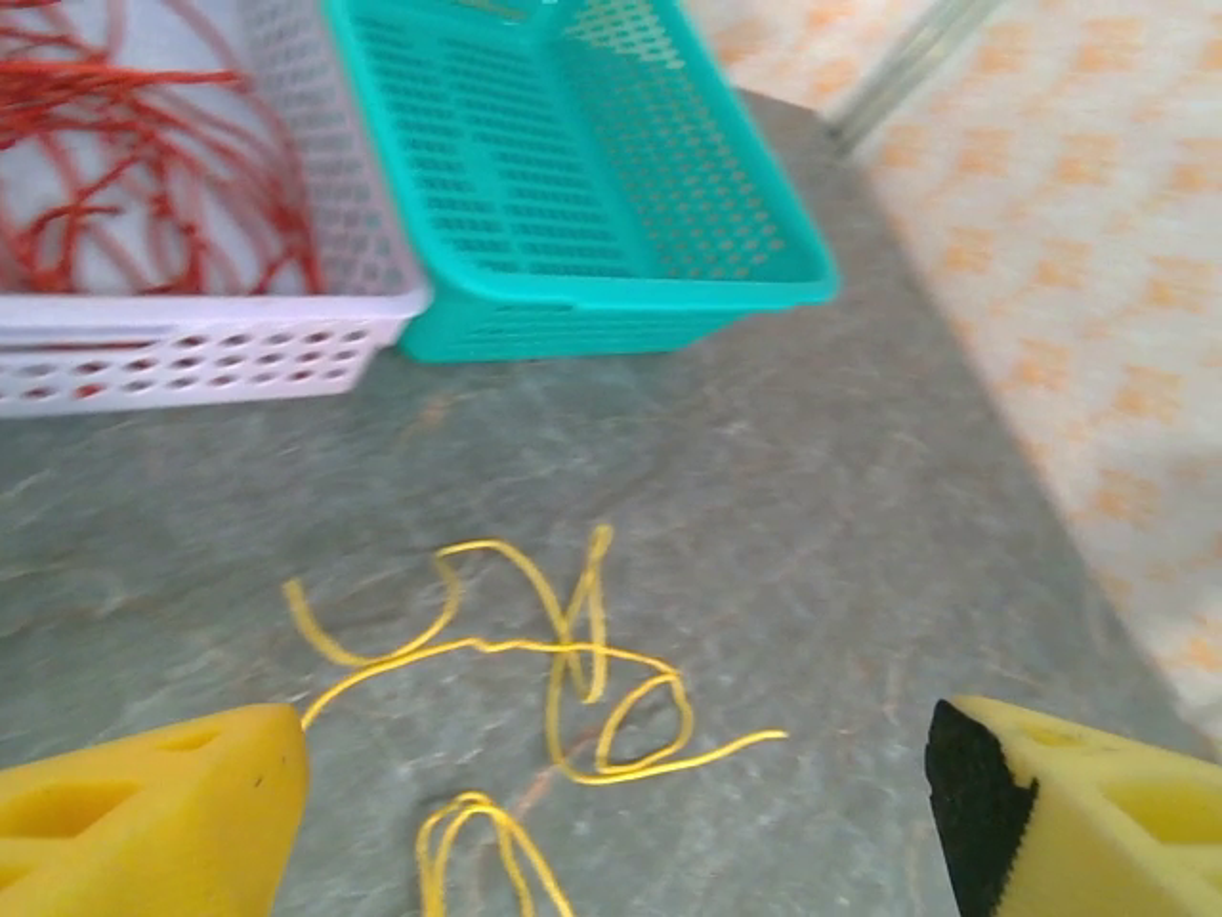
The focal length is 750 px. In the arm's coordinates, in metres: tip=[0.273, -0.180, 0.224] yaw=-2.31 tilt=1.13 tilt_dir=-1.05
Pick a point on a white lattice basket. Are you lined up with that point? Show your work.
White lattice basket: at (79, 354)
Going straight down, the gripper lands at: (267, 872)
Offset right in the picture ~ -0.101 m
Offset up in the picture ~ 0.141 m
Picture right, in the arm's axes = (cos(yaw), sin(yaw)) = (cos(-2.31), sin(-2.31)) = (-0.674, -0.739)
Picture up, in the arm's axes = (-sin(yaw), cos(yaw)) = (0.739, -0.674)
Move = offset right * picture right + offset up * picture up = -0.101 * (-0.674, -0.739) + 0.141 * (0.739, -0.674) = (0.172, -0.020) m
New position = tip + move = (0.273, -0.180) + (0.172, -0.020) = (0.445, -0.200) m
Distance to move = sqrt(0.172**2 + (-0.020)**2) = 0.173 m
Lined up (within 0.02 m)? 0.173 >= 0.02, so no
